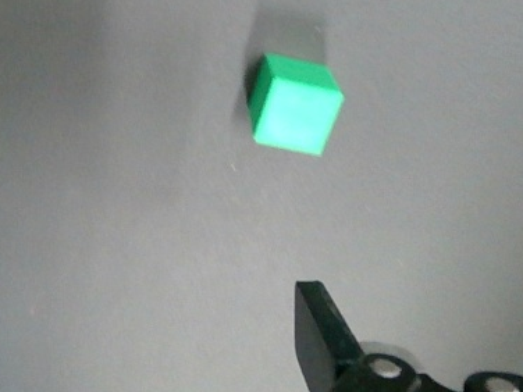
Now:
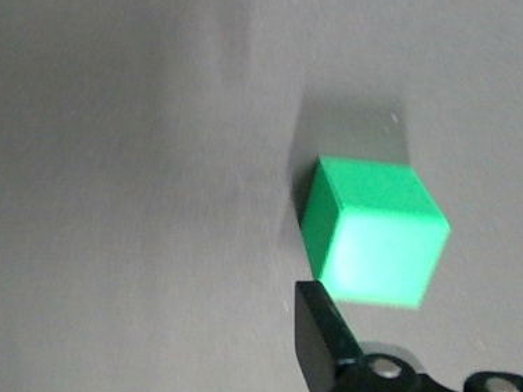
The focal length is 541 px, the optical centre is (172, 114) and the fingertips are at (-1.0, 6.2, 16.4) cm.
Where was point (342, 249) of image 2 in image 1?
[271, 111]
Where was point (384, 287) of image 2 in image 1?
[298, 139]
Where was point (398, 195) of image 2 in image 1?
[312, 76]
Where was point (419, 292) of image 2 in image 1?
[321, 144]
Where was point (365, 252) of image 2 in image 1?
[287, 111]
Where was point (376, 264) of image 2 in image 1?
[293, 120]
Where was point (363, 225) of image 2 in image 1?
[287, 92]
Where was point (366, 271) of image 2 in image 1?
[287, 128]
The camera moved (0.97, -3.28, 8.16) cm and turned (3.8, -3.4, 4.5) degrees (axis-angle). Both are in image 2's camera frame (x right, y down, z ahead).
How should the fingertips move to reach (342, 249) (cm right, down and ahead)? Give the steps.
Same point in image 1: (271, 111)
Lens distortion: small
Corrected for the turn = (271, 111) rotated by (-3.8, 3.4, -4.5) degrees = (306, 138)
Parallax in y = 138 − 249 = -111 px
Pixels from centre = 138 − 114 = 24 px
Depth = (focal length × move down − pixels from centre × move ahead) / parallax = (541 × (-3.28) − 24 × 8.16) / (-111) = (-1774.48 − 195.84) / (-111) = -1970.32 / (-111) = 17.8 cm
Right of the camera = (x − centre x) × depth / focal length = (342 − 172) × 17.8 / 541 = 5.6 cm
Down from the camera = (y − centre y) × depth / focal length = (249 − 114) × 17.8 / 541 = 4.4 cm
Offset = (right, down, depth) − fingertips = (5.6, 4.4, 17.8) − (-1.0, 6.2, 16.4) = (6.6, -1.8, 1.4) cm
If I closed now, would that point be between the fingertips? no
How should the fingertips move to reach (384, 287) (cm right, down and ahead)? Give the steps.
Same point in image 1: (298, 139)
Lens distortion: small
Corrected for the turn = (298, 139) rotated by (-3.8, 3.4, -4.5) degrees = (336, 164)
Parallax in y = 164 − 287 = -123 px
Pixels from centre = 164 − 114 = 50 px
Depth = (focal length × move down − pixels from centre × move ahead) / parallax = (541 × (-3.28) − 50 × 8.16) / (-123) = (-1774.48 − 408) / (-123) = -2182.48 / (-123) = 17.7 cm
Right of the camera = (x − centre x) × depth / focal length = (384 − 172) × 17.7 / 541 = 6.9 cm
Down from the camera = (y − centre y) × depth / focal length = (287 − 114) × 17.7 / 541 = 5.7 cm
Offset = (right, down, depth) − fingertips = (6.9, 5.7, 17.7) − (-1.0, 6.2, 16.4) = (7.9, -0.5, 1.3) cm
If I closed now, would that point be between the fingertips? no
